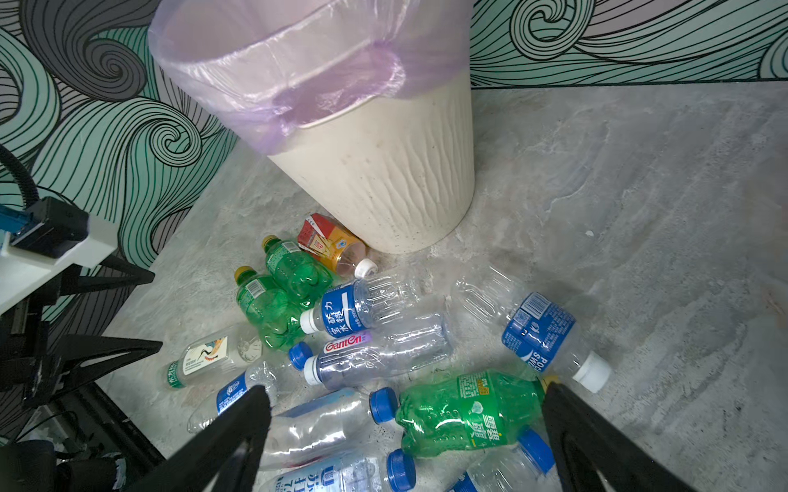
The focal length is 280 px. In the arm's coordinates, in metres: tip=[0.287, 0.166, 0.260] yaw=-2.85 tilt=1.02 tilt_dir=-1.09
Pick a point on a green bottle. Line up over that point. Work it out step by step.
Green bottle: at (465, 413)
Spot straight below the gripper: (464, 409)
Offset right in the image ≈ 0.000 m
Offset up in the image ≈ -0.003 m
Image right, in the arm's axes = (cos(yaw), sin(yaw)) = (cos(-2.85), sin(-2.85)) = (-0.958, -0.287)
Image up, in the arm's axes = (-sin(yaw), cos(yaw)) = (0.287, -0.958)
Move = offset right · image right + offset up · image up = 0.000 · (-0.958, -0.287) + (-0.003) · (0.287, -0.958) = (-0.001, 0.003) m
Target = tip + move = (0.287, 0.166) + (-0.001, 0.003) = (0.286, 0.169) m
Length of the move = √((-0.001)² + 0.003²) = 0.003 m
Already lined up (within 0.02 m)? 0.003 < 0.02, so yes
